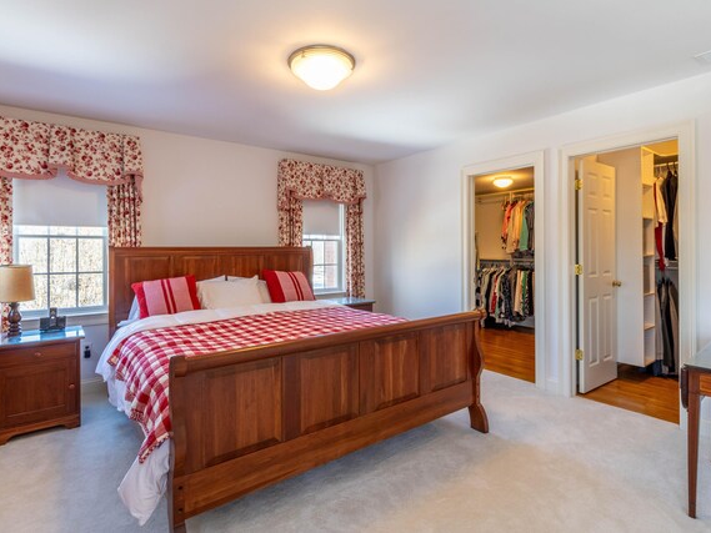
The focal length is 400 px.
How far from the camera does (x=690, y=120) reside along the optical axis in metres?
2.68

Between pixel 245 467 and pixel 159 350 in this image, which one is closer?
pixel 245 467

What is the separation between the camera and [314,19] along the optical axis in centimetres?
200

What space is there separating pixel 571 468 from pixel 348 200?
11.9 feet

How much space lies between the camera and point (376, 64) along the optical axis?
98.0 inches

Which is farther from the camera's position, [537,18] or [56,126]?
[56,126]

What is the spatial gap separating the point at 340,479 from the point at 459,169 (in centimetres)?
325

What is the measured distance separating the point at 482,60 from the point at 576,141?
52.9 inches

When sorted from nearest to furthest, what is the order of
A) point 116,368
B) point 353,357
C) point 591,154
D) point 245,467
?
point 245,467
point 353,357
point 116,368
point 591,154

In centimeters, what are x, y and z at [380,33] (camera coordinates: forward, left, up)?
(213, -13, 124)

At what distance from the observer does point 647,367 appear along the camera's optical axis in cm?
409

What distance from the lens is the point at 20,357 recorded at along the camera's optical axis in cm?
265

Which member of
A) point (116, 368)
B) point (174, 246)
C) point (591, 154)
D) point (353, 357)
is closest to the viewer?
point (353, 357)

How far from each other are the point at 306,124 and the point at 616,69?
7.74ft

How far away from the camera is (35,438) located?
8.74 ft

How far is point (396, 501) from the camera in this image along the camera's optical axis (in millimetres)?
1976

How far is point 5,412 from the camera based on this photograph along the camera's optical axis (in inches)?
102

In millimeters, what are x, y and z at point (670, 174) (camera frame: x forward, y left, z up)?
(3913, -3067, 900)

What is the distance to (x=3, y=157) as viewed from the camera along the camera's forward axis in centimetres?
303

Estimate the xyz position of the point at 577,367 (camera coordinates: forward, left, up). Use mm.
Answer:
(3462, -1917, -873)

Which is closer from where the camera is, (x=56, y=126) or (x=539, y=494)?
(x=539, y=494)

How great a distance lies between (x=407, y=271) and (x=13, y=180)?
3.87m

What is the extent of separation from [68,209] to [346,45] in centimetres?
278
